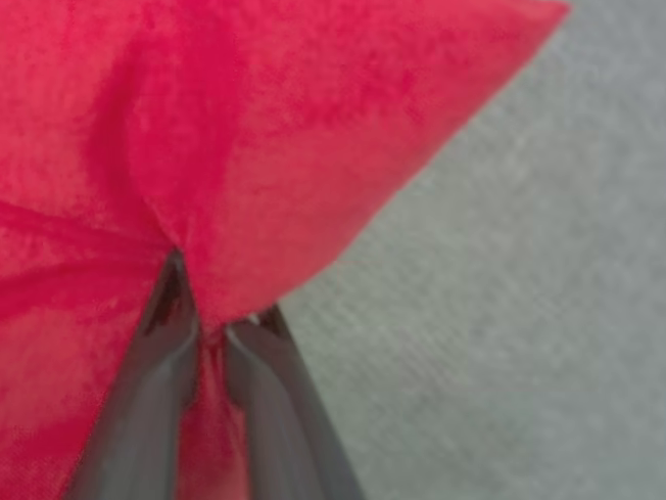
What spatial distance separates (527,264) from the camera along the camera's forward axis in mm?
166

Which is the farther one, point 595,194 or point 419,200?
point 595,194

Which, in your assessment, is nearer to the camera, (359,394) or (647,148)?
(359,394)

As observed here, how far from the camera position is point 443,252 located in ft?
0.499

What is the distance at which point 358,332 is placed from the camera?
0.470 ft

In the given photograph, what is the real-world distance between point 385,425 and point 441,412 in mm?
18

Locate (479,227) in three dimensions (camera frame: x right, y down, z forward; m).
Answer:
(0.040, -0.007, 0.157)

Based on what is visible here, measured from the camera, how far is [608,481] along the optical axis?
0.196 meters

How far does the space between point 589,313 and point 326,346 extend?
0.297ft

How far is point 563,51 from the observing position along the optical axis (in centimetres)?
16.5

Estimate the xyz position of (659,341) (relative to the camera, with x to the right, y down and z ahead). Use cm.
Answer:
(10.7, 3.0, 19.8)

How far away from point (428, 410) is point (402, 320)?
0.029 meters

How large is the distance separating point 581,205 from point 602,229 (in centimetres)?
1.2

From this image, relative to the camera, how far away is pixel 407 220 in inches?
5.73

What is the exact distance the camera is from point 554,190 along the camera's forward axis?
0.552 feet

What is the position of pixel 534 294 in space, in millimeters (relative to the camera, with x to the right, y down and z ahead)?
(58, 13, 169)

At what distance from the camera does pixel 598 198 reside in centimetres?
17.7

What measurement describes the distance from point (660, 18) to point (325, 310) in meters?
0.147

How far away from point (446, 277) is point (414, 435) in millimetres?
47

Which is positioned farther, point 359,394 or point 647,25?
point 647,25

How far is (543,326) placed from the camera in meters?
0.172
